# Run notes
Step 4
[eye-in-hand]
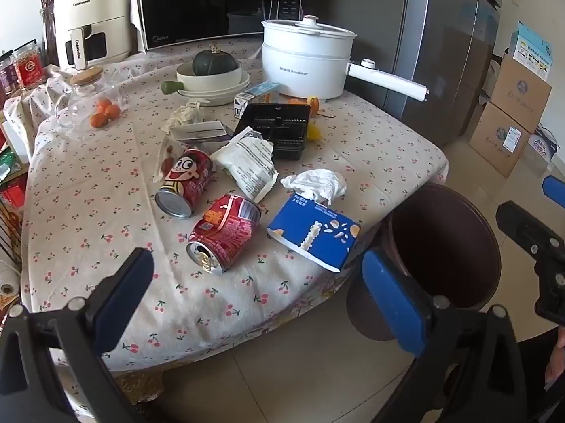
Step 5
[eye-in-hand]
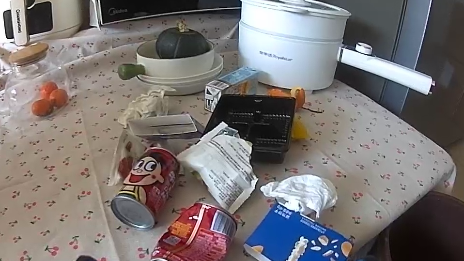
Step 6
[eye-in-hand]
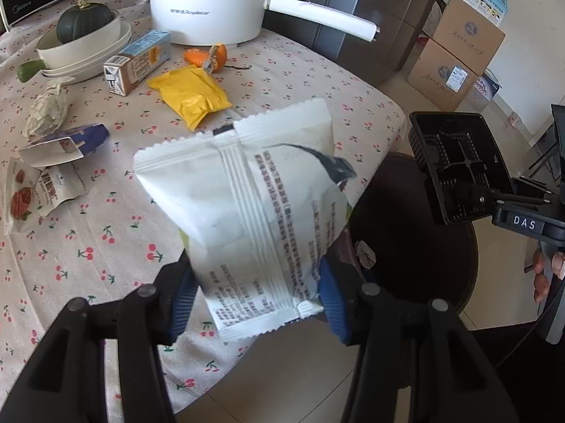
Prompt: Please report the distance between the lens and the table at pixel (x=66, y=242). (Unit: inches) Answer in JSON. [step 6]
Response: {"value_in": 6.9}

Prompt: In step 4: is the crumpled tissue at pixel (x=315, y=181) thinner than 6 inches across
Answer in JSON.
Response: {"value": true}

